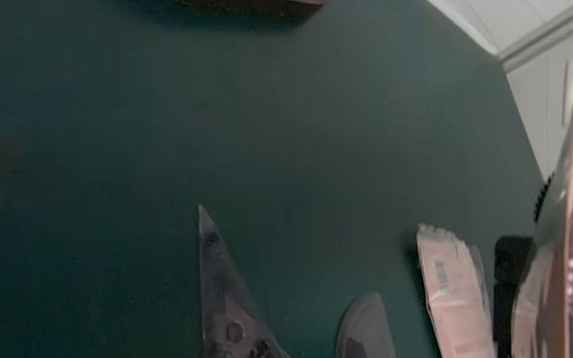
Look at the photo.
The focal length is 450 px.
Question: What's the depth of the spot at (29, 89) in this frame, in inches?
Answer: Close to 7.8 in.

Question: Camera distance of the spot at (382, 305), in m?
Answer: It's about 0.288 m away.

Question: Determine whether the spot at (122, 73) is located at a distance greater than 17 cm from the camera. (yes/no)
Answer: Yes

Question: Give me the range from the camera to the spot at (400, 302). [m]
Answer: Somewhere near 0.303 m.

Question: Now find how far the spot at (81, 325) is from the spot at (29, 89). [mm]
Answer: Just about 88 mm.

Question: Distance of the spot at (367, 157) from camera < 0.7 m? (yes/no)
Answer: Yes

